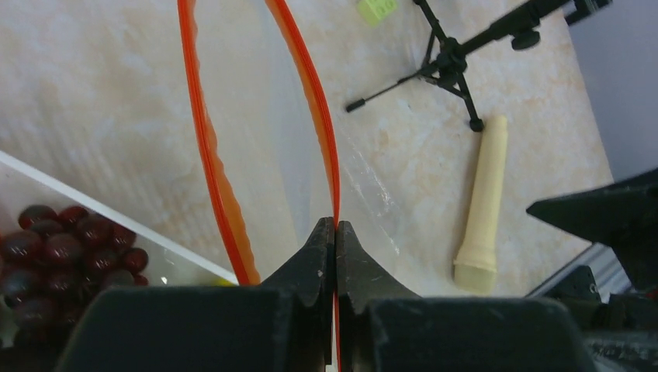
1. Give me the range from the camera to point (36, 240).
I'd estimate 8.2 inches.
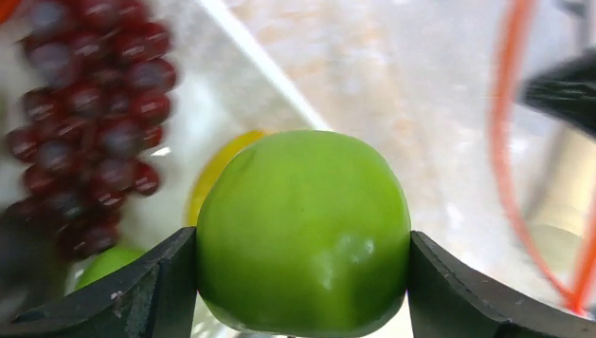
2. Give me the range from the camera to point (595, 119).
I'd estimate 7.9 inches.
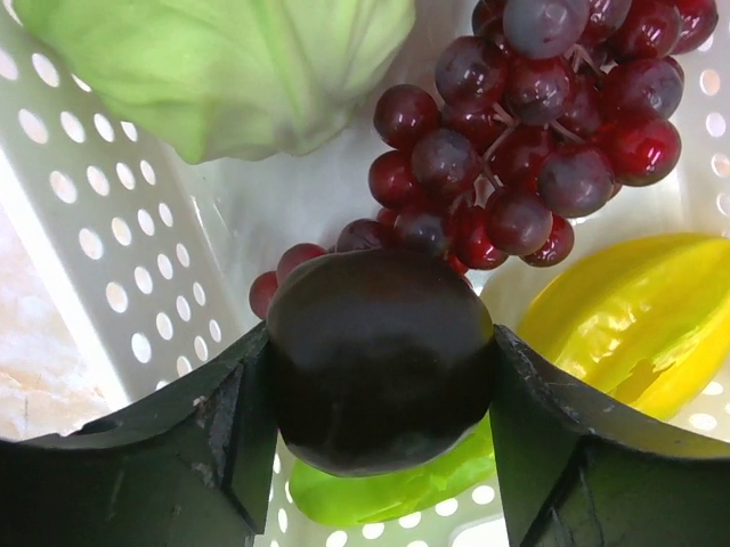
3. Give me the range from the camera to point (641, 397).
I'd estimate 6.4 inches.
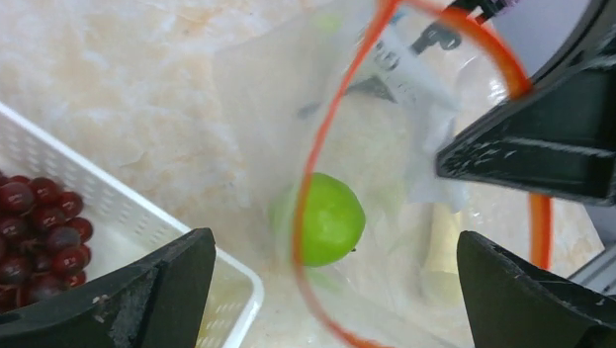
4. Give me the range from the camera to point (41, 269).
I'd estimate 11.6 inches.
